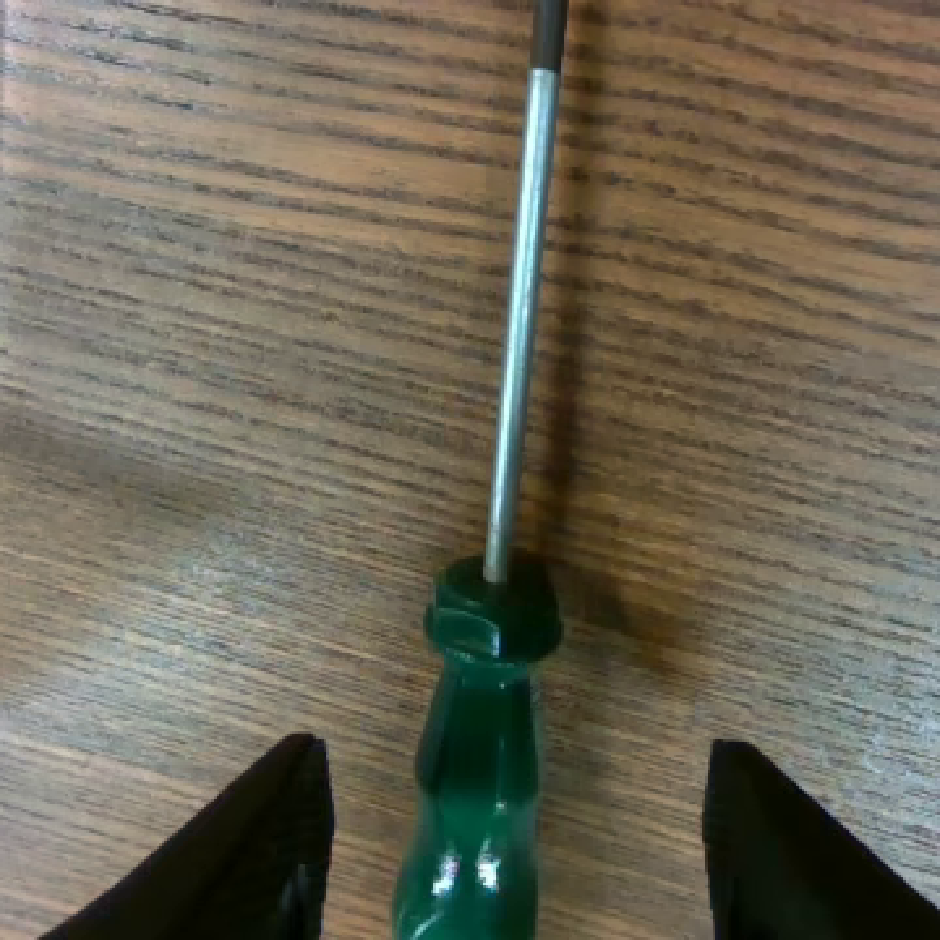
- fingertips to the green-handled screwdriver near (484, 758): 0.6 cm
